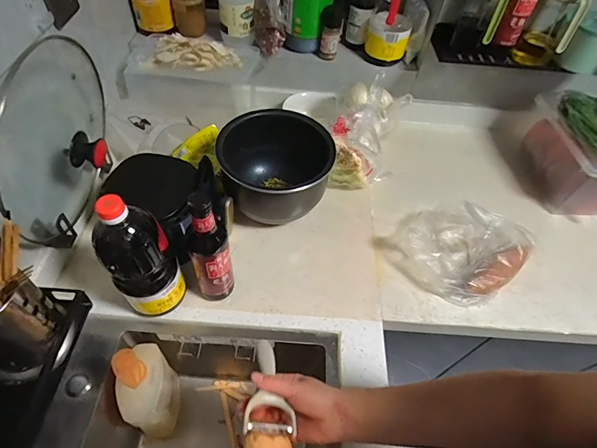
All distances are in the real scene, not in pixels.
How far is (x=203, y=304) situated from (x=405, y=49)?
0.761m

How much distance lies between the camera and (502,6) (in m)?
0.711

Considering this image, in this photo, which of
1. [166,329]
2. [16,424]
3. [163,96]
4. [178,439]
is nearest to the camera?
[16,424]

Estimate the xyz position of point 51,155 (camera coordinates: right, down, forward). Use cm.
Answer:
(-42.9, -11.9, 63.0)

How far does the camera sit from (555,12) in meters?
0.734

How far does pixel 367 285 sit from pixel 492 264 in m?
0.234

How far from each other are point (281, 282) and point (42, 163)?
0.460 metres

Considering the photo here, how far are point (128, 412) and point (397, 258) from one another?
1.763 feet

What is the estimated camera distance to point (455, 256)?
73.1 centimetres

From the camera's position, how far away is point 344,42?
0.923 m

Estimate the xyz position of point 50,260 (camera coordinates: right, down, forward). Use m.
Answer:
(-0.437, 0.065, 0.641)

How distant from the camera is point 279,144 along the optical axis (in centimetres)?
77.0

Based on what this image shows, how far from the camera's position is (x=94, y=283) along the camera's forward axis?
2.264 ft

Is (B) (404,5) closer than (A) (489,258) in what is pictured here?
No

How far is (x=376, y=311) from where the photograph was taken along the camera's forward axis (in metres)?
0.673

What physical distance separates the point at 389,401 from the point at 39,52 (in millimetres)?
719

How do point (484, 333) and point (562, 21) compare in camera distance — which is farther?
point (562, 21)

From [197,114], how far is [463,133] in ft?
2.354

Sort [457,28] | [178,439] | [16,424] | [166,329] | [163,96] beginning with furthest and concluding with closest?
[163,96], [457,28], [178,439], [166,329], [16,424]

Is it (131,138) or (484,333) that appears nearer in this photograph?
(484,333)

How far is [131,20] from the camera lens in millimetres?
875

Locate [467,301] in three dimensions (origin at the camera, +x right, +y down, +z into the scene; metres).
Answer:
(0.314, 0.145, 0.686)

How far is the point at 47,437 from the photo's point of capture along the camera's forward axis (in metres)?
0.545
